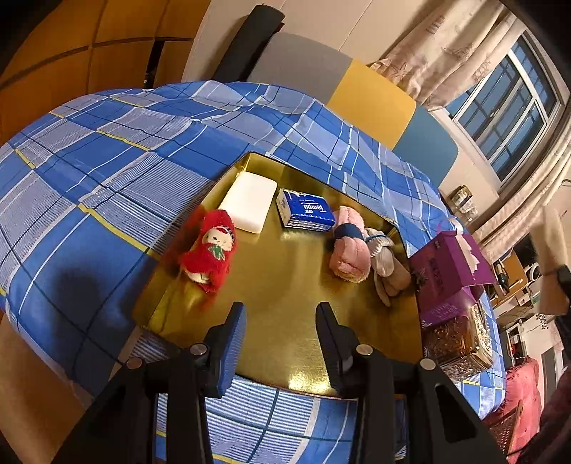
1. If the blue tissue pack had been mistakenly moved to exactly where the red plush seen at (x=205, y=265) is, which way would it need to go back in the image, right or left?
Right
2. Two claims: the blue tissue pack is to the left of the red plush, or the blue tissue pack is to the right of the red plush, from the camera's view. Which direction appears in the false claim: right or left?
Left
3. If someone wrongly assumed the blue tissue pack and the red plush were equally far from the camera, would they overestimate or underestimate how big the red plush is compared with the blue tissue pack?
Overestimate
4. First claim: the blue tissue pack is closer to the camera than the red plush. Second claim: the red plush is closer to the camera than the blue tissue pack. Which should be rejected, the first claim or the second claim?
The first claim
